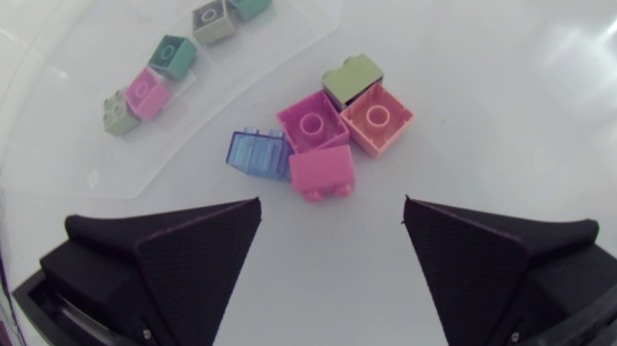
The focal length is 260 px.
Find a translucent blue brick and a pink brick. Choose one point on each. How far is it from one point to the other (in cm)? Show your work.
Translucent blue brick: pixel (259, 151), depth ≈ 13.6 cm
Pink brick: pixel (323, 169), depth ≈ 12.8 cm
Difference across the image ≈ 3.6 cm
Depth difference = 13.6 − 12.8 = 0.8 cm
Total distance = √(difference across the image² + depth difference²) = √(3.6² + 0.8²) = 3.7 cm
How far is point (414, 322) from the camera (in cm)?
12.4
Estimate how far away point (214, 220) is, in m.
0.072
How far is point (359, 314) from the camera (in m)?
0.129
